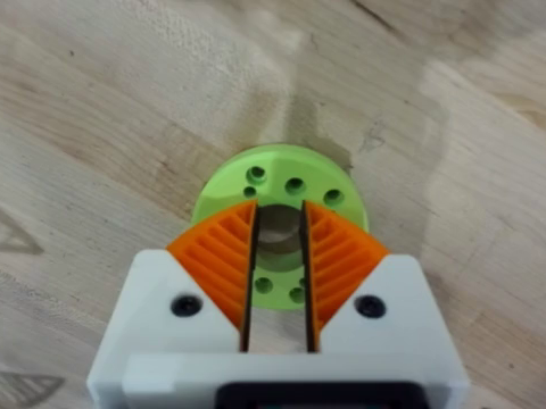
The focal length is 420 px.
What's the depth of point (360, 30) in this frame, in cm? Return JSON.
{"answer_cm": 18.6}
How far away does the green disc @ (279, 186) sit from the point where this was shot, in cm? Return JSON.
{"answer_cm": 19.8}
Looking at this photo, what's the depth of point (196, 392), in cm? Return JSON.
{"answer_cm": 9.5}
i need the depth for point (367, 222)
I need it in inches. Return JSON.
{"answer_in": 8.7}
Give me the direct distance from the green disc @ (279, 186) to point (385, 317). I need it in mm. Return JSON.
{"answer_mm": 97}
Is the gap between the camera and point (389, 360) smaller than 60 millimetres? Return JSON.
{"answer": false}
